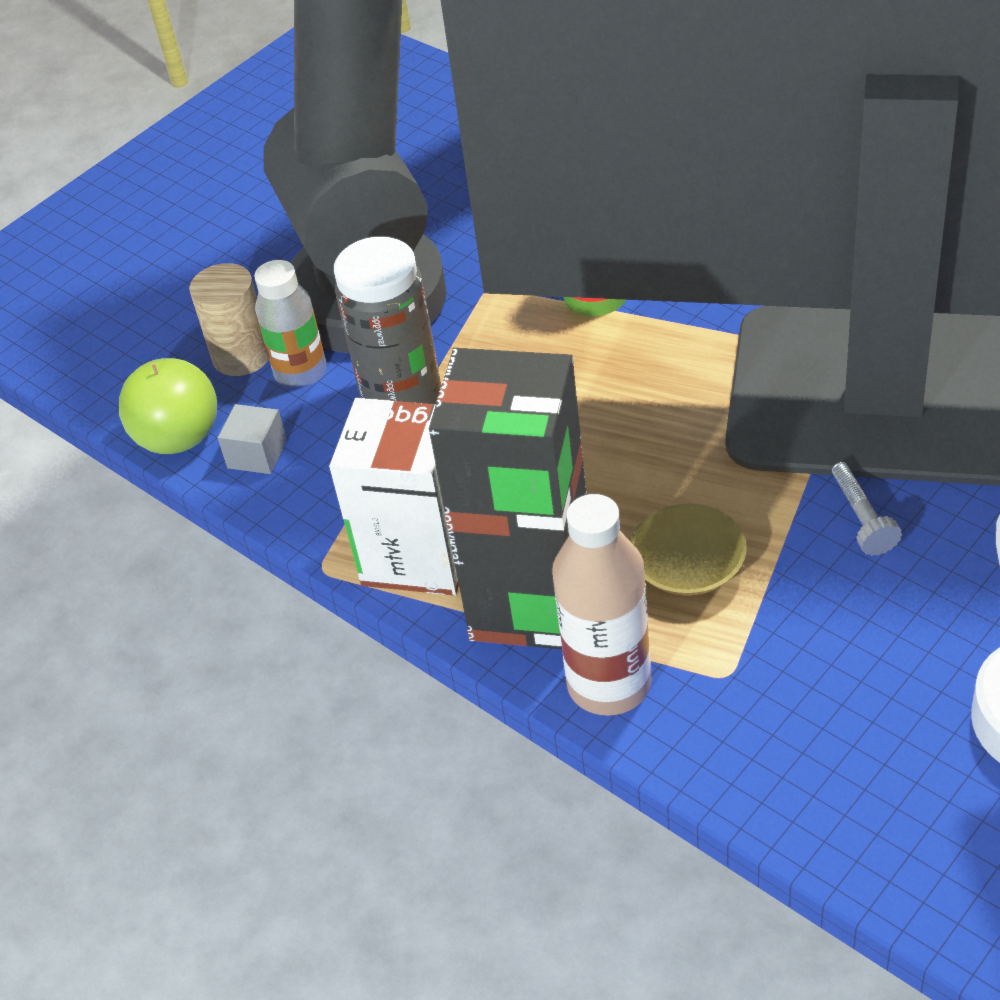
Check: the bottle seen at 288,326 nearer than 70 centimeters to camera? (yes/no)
No.

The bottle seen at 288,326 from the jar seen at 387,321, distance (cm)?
11

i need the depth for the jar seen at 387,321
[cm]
119

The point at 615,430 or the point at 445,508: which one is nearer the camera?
point at 445,508

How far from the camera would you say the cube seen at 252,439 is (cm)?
123

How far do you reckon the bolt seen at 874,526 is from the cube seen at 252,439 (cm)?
45

